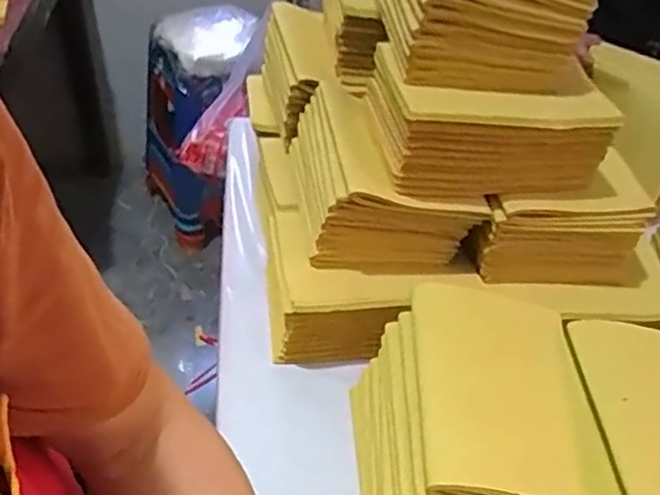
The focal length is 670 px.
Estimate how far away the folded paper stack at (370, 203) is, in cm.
56.7
